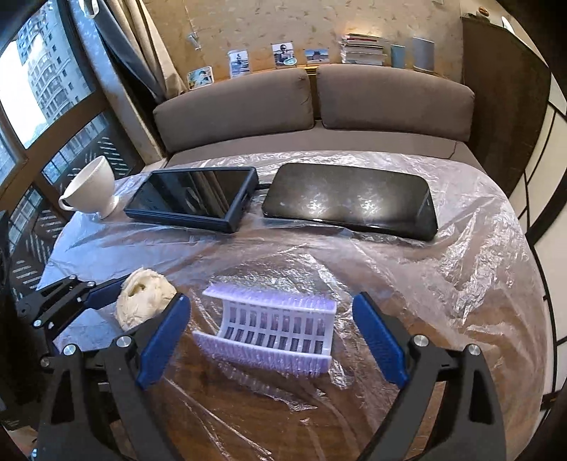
| point <264, 357> compared to point <198, 266>, nearer | point <264, 357> |
| greater camera distance (point <177, 226>, point <141, 154>) | point <141, 154> |
| depth to point <180, 382> | 11.5 cm |
| 3D distance between point <141, 154> and point <389, 305> | 163.7 cm |
| point <176, 397> camera depth | 10.8 cm |
| point <389, 305> camera range | 11.7 cm |
